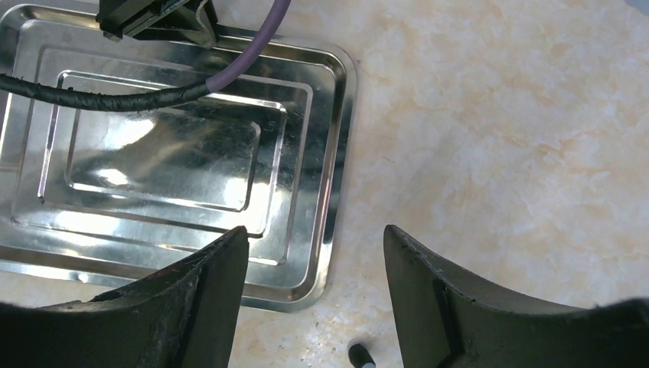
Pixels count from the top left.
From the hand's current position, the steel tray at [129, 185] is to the left.
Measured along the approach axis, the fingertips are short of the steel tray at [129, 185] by 125 mm.
